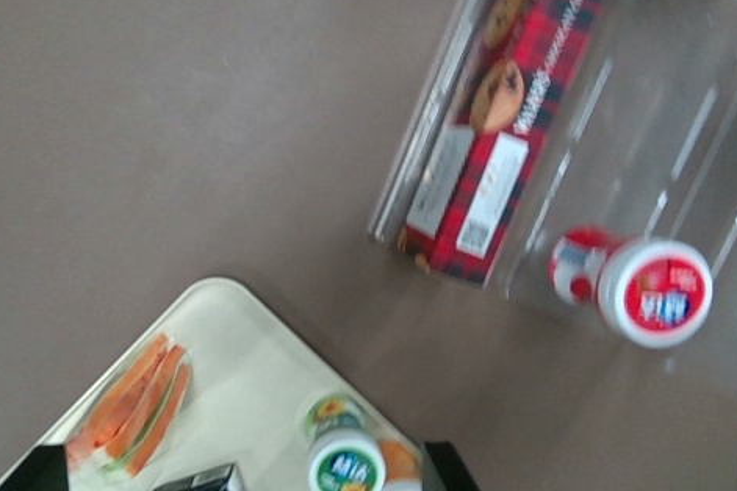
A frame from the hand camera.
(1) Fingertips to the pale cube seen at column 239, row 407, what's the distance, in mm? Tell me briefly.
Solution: I can't see the pale cube here.
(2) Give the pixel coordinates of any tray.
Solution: column 249, row 390
